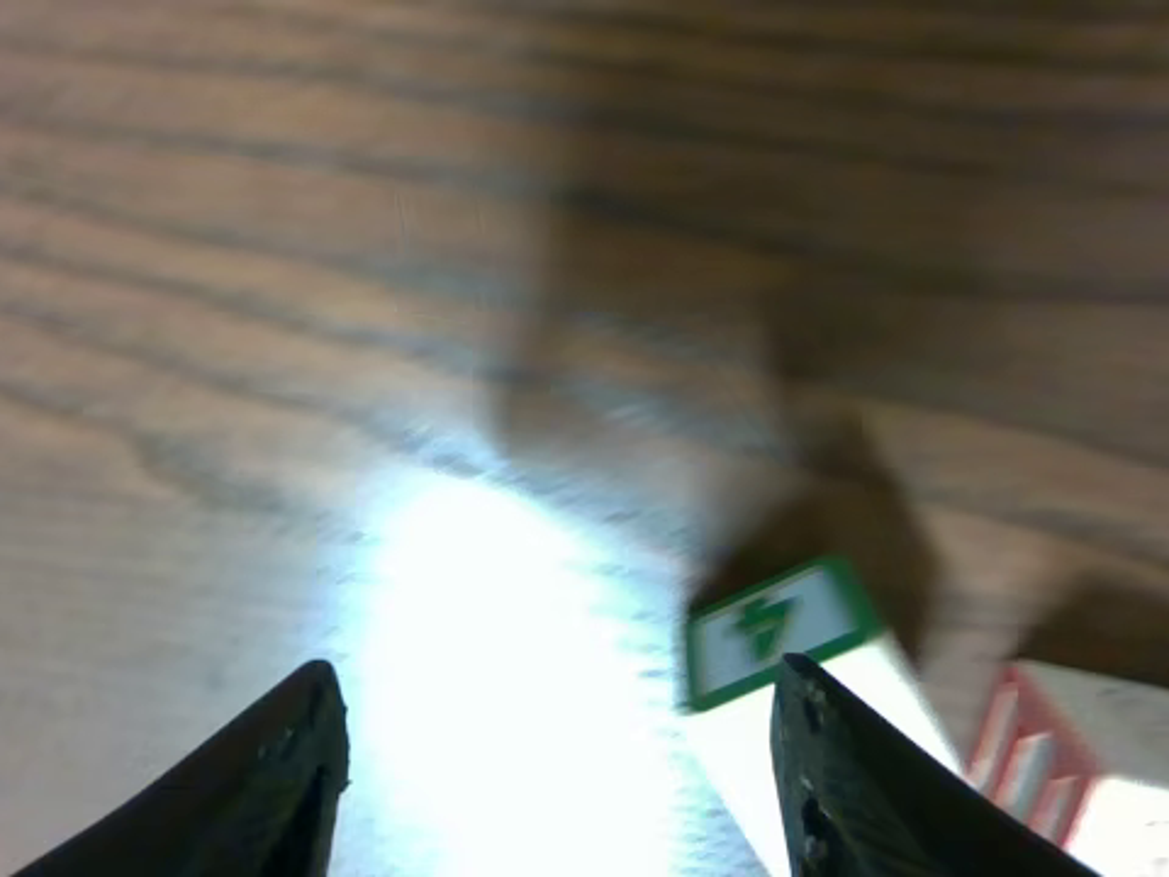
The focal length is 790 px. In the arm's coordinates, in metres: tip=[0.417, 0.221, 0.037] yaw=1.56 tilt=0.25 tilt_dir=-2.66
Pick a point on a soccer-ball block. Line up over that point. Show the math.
Soccer-ball block: pixel (1111, 758)
Going straight down, the gripper lands at: (574, 581)
Offset right in the picture ≈ 0.076 m
Offset up in the picture ≈ -0.012 m
Picture right, in the arm's axes = (cos(yaw), sin(yaw)) = (cos(1.56), sin(1.56)) = (0.011, 1.000)
Picture up, in the arm's axes = (-sin(yaw), cos(yaw)) = (-1.000, 0.011)
Move = offset right * picture right + offset up * picture up = 0.076 * (0.011, 1.000) + (-0.012) * (-1.000, 0.011) = (0.013, 0.076) m
New position = tip + move = (0.417, 0.221) + (0.013, 0.076) = (0.430, 0.297) m
Length of the move = sqrt(0.013^2 + 0.076^2) = 0.077 m
Lined up to begin with (within 0.02 m)? 0.077 >= 0.02, so no
